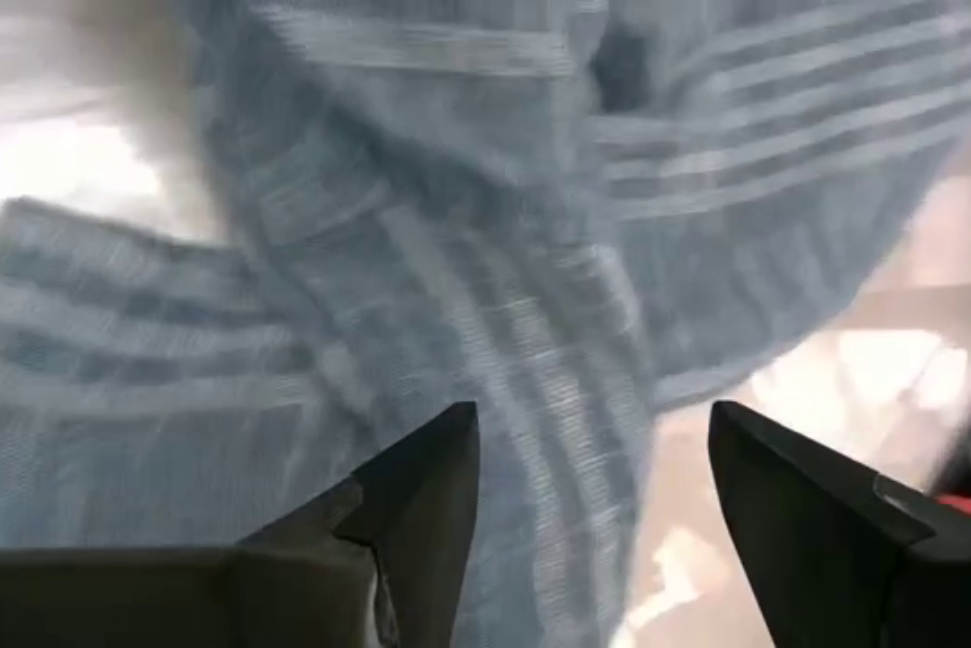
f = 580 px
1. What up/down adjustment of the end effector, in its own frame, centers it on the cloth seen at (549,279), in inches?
up 0.7
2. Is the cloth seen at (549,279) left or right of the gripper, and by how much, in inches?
left 0.3
